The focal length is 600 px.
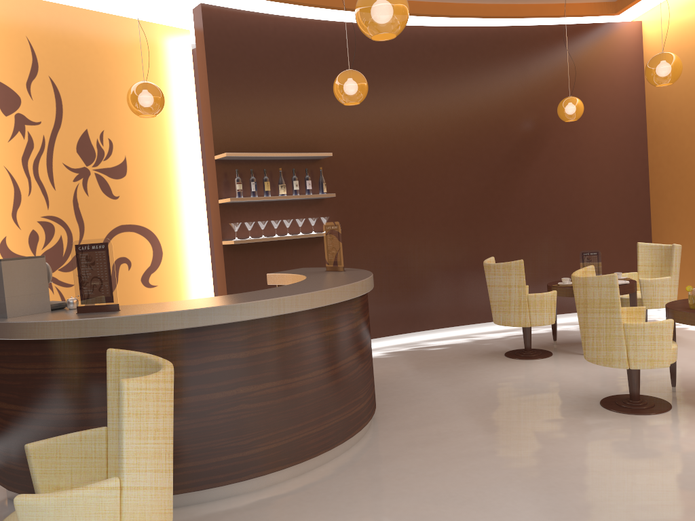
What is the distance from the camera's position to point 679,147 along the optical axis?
7215mm

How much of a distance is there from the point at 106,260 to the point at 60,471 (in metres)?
1.23

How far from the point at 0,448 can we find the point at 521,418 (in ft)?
11.1

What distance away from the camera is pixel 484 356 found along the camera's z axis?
20.6 feet

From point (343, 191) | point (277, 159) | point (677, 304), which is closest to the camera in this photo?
point (677, 304)

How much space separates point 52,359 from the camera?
327cm

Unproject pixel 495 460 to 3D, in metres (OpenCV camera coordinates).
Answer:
(0.89, 1.21, 3.62)

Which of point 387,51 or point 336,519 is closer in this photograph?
point 336,519

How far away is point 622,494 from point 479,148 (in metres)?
5.16

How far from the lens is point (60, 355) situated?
3.25 meters

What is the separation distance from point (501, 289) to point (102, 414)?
3966 millimetres

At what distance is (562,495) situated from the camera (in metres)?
3.12

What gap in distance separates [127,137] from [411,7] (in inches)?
138

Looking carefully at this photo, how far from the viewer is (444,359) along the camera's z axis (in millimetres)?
6301

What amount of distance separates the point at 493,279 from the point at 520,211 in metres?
2.00

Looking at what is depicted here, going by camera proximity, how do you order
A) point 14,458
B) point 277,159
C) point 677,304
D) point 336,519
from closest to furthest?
point 336,519 → point 14,458 → point 677,304 → point 277,159

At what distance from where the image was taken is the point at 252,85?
6.36 metres

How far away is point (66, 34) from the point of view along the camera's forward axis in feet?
19.0

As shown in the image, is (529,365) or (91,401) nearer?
(91,401)

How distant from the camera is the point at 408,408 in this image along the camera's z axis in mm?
4765

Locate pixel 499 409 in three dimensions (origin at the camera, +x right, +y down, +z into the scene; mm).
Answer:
(1150, 1130, 4564)

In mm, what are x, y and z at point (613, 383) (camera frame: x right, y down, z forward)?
(2208, 1021, 4989)

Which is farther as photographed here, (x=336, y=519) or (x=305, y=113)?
(x=305, y=113)
